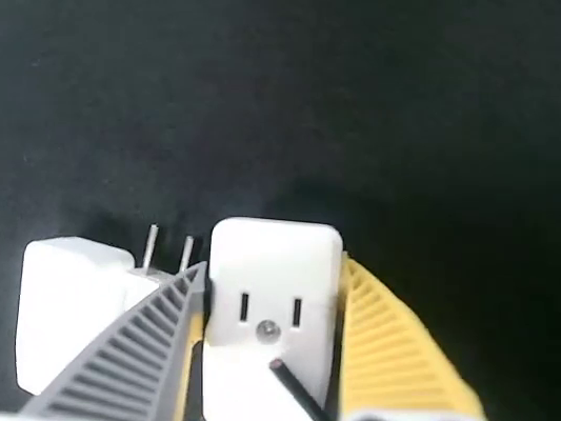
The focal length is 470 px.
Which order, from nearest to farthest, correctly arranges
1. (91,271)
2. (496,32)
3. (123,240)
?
1. (496,32)
2. (91,271)
3. (123,240)

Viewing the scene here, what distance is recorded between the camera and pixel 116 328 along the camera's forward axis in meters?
0.100

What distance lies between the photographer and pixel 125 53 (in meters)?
0.157

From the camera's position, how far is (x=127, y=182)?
0.161m

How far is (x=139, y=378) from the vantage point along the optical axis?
8.9cm

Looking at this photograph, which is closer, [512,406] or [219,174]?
[512,406]

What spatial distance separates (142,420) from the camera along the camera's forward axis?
80 mm

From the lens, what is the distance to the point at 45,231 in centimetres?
17.6

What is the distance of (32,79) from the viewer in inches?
6.86

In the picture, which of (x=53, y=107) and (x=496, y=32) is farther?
(x=53, y=107)

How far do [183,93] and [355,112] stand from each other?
0.056m

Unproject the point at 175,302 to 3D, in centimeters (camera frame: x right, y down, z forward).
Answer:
(-2.6, 2.2, 11.5)

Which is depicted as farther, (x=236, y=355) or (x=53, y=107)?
(x=53, y=107)

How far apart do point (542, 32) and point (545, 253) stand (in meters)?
0.051

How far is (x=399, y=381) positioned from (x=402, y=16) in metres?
0.089

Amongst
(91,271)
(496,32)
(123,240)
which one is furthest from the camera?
(123,240)

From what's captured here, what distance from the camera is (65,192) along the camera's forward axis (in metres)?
0.172

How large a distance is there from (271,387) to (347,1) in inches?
4.05

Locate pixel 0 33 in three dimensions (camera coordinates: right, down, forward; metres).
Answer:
(-0.108, -0.068, 0.179)

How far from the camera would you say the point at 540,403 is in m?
0.116

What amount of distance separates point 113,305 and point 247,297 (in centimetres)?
4.8

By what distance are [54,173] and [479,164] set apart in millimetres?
143

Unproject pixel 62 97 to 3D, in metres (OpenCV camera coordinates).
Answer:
(-0.078, -0.041, 0.168)
